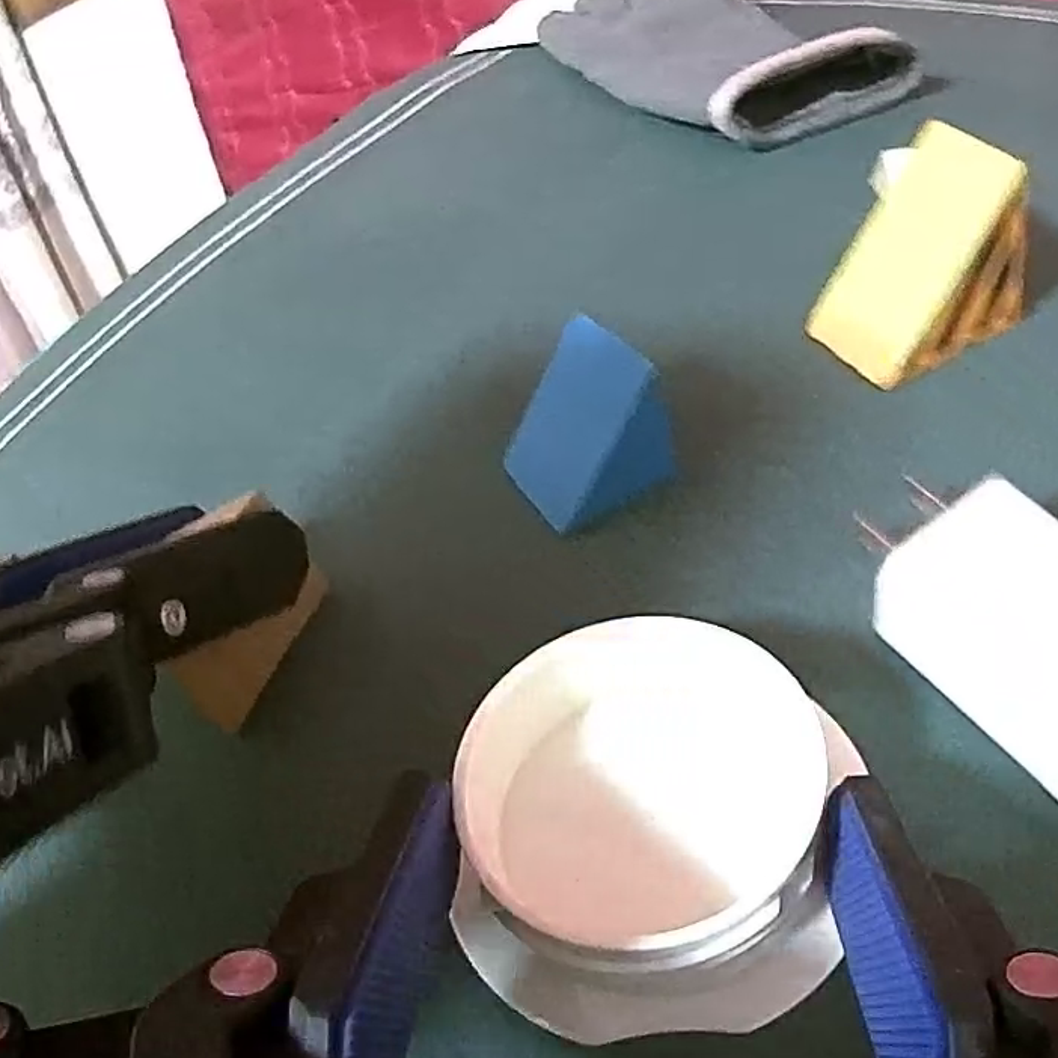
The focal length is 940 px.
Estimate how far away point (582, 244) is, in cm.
26.4
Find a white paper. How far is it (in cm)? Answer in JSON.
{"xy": [520, 30], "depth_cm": 43.3}
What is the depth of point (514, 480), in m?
0.196
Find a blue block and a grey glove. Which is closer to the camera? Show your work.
Blue block: at (596, 446), depth ≈ 17.7 cm
Grey glove: at (688, 51), depth ≈ 32.1 cm
Compare the depths: 17.7 < 32.1
Closer to the camera: blue block
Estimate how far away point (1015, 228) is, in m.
0.181
